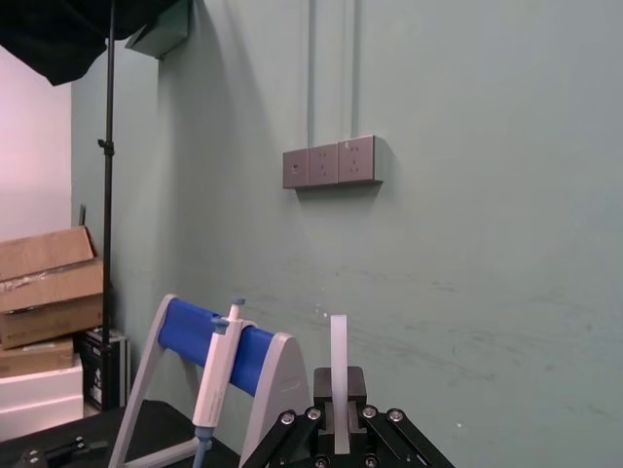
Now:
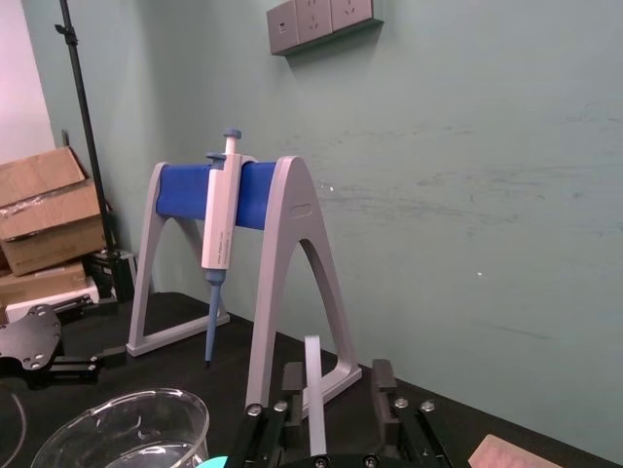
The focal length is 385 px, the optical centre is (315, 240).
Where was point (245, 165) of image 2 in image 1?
[245, 329]
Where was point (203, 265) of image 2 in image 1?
[195, 422]
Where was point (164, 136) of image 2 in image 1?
[175, 233]
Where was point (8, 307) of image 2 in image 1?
out of view
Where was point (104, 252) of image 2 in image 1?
[97, 331]
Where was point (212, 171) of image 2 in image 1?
[215, 335]
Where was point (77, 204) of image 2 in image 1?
[81, 281]
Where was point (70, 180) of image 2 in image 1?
[79, 258]
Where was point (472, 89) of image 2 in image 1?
[456, 253]
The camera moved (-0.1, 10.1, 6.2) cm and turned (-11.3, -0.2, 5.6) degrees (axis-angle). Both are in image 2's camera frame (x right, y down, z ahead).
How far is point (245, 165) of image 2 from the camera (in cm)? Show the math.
Match in image 1: (245, 329)
Lens distortion: small
Corrected for the turn = (245, 329) rotated by (11.3, 0.2, -5.6) degrees = (253, 258)
Shift in y = 258 − 165 = 93 px
Pixels from centre = 258 − 240 = 18 px
Depth = (focal length × move down − pixels from centre × move ahead) / shift = (385 × 10.1 − 18 × 6.2) / 93 = (3888.5 − 111.6) / 93 = 3776.9 / 93 = 40.6 cm
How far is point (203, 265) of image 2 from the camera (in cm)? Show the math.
Match in image 1: (195, 422)
Lens distortion: small
Corrected for the turn = (195, 422) rotated by (11.3, 0.2, -5.6) degrees = (218, 346)
Shift in y = 346 − 265 = 81 px
Pixels from centre = 346 − 240 = 106 px
Depth = (focal length × move down − pixels from centre × move ahead) / shift = (385 × 10.1 − 106 × 6.2) / 81 = (3888.5 − 657.2) / 81 = 3231.3 / 81 = 39.9 cm
